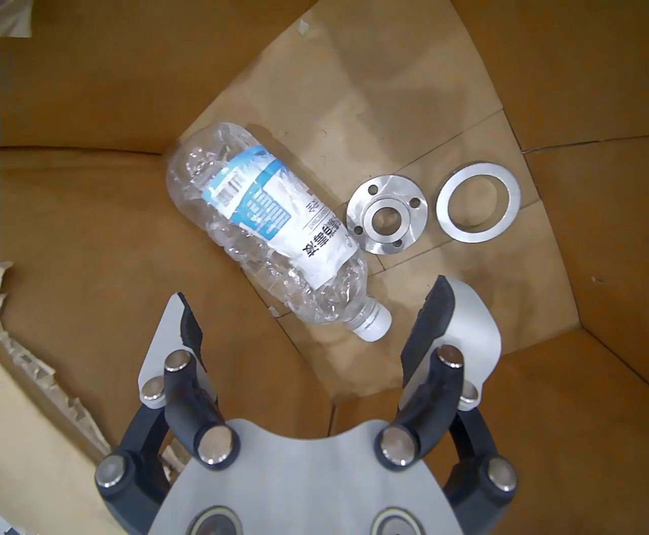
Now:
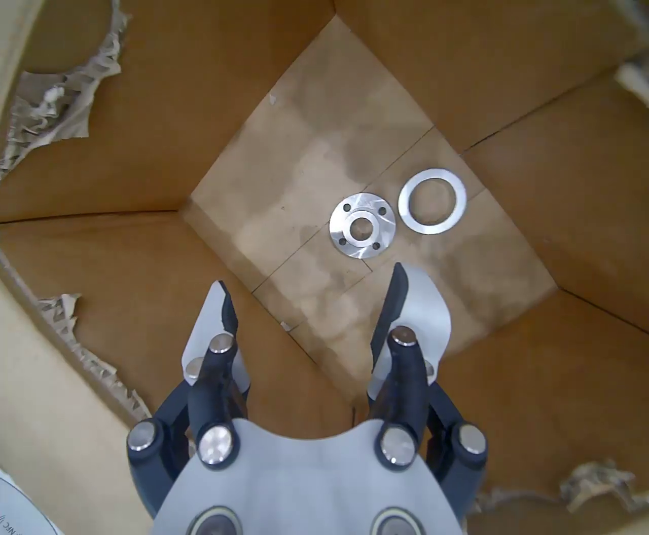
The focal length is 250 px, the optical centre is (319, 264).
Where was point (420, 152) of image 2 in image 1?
[478, 139]
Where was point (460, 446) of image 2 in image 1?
on the gripper
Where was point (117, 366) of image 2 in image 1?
[57, 365]
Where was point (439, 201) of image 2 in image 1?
[483, 204]
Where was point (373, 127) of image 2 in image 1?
[428, 94]
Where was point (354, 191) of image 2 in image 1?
[385, 171]
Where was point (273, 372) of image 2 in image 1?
[254, 365]
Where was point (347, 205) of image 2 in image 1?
[373, 187]
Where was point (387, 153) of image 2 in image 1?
[437, 131]
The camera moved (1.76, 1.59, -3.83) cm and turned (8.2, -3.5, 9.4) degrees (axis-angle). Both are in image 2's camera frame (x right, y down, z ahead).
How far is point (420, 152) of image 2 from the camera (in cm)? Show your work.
In image 1: (478, 139)
Lens distortion: too large to triangulate
Estimated depth: about 19.9 cm
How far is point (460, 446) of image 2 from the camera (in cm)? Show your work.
In image 1: it moves with the camera, so can't triangulate
Estimated depth: about 6.8 cm
